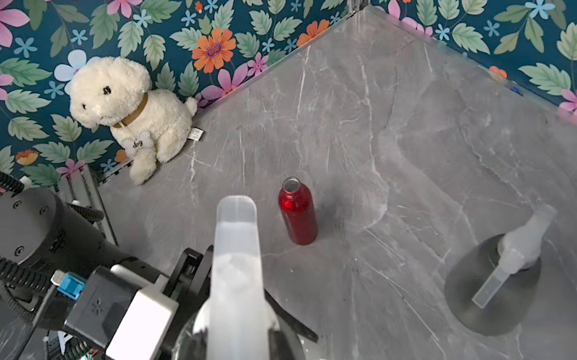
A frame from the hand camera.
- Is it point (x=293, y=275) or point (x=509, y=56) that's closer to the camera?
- Point (x=293, y=275).
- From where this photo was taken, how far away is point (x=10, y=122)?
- Roughly 58.3 centimetres.
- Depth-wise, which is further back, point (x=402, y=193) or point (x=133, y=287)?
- Point (x=402, y=193).
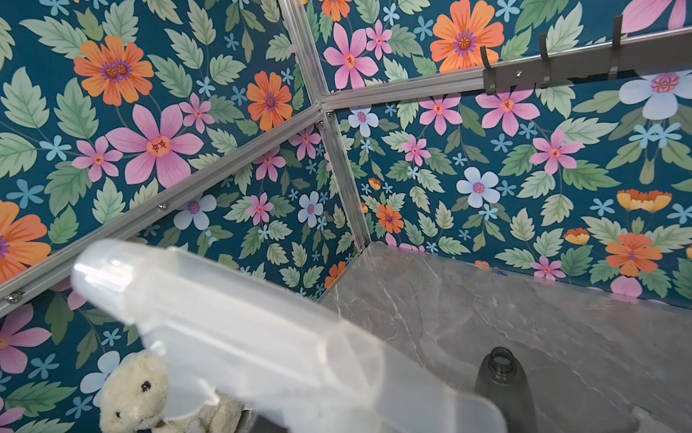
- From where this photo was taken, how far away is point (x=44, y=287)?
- Roughly 40.7 centimetres.
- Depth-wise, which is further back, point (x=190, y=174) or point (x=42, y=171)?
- Point (x=190, y=174).
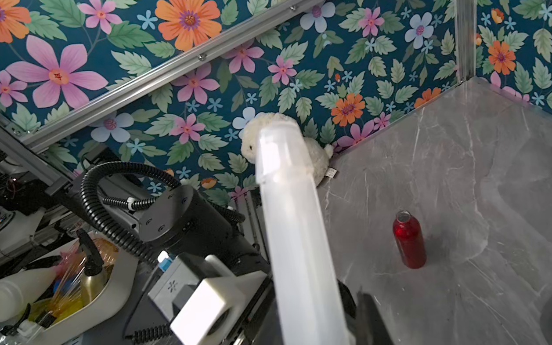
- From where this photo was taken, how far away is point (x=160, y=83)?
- Roughly 61.4 centimetres.
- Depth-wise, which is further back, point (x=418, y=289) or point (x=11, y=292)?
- Point (x=11, y=292).
